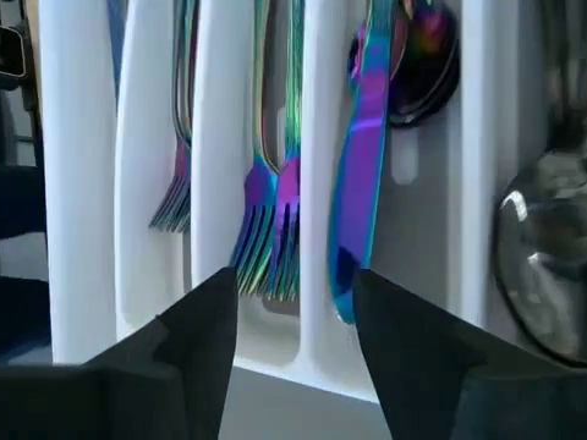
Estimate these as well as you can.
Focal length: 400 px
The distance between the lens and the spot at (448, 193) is 6.6 in.
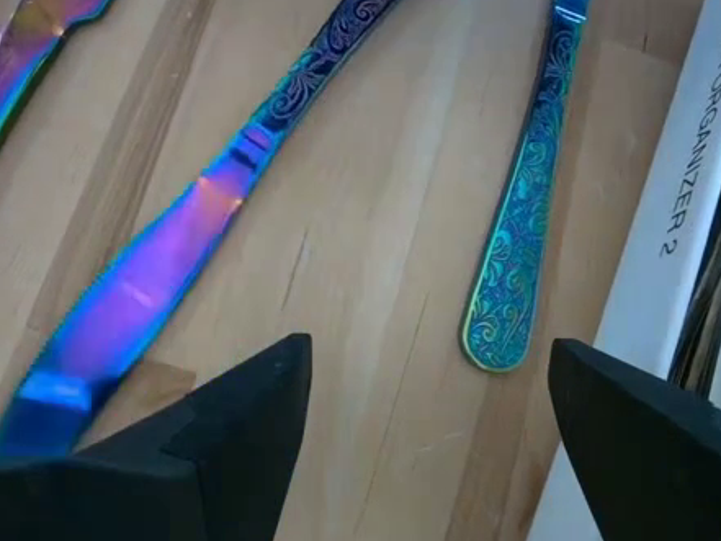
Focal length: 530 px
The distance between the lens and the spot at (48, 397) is 4.9 in.
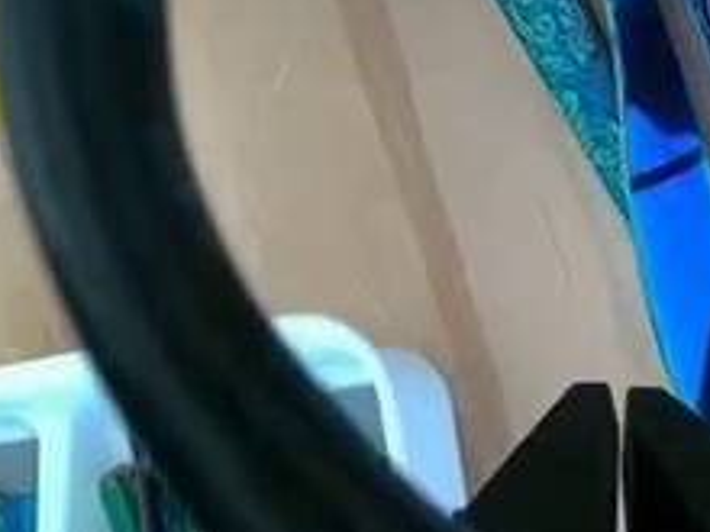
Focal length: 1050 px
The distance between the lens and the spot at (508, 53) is 9.6 in.
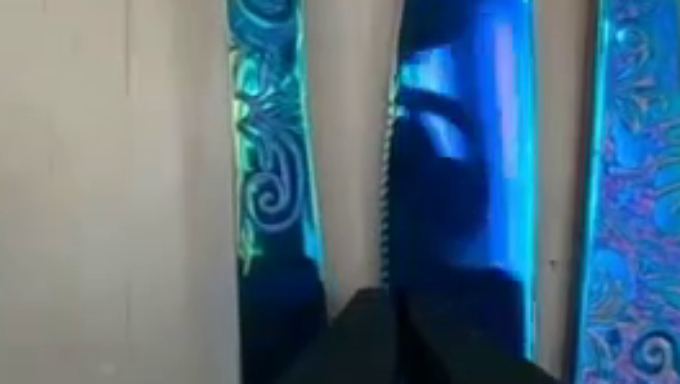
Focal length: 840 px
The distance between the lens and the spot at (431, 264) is 4.3 in.
